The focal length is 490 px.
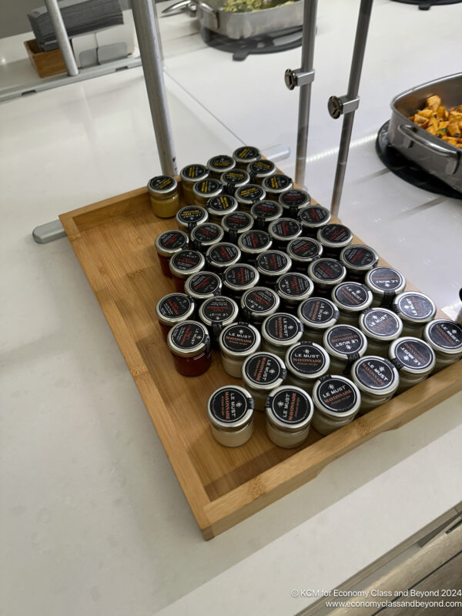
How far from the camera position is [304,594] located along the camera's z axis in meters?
0.47

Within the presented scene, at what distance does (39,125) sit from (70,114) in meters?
0.08

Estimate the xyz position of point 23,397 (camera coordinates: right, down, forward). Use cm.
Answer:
(-27, 12, 64)

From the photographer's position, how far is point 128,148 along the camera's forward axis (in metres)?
1.09

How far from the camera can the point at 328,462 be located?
1.68 ft

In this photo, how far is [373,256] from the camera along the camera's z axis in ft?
2.18

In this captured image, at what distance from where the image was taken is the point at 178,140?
1.12 m

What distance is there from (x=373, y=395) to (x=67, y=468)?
36cm

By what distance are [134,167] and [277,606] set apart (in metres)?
0.86

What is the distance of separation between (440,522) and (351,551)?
106mm

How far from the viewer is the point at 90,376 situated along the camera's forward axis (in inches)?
25.9

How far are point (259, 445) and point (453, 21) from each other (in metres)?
0.60

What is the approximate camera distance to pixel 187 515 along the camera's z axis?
522 millimetres

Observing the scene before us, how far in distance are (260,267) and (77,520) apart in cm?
37

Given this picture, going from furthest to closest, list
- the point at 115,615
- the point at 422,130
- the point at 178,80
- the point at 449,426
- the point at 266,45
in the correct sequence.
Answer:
the point at 178,80 → the point at 266,45 → the point at 422,130 → the point at 449,426 → the point at 115,615

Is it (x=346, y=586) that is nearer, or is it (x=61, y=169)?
(x=346, y=586)

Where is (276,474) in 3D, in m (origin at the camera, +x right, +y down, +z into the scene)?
(0.04, 0.17, 0.49)

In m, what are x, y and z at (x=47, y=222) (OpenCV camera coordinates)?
(-0.34, -0.16, 0.92)

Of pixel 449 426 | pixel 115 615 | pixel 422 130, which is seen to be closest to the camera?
pixel 115 615

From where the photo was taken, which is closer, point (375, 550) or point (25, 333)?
point (375, 550)

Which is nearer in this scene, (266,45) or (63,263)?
(63,263)

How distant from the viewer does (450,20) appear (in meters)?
0.65

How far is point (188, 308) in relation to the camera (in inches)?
24.2
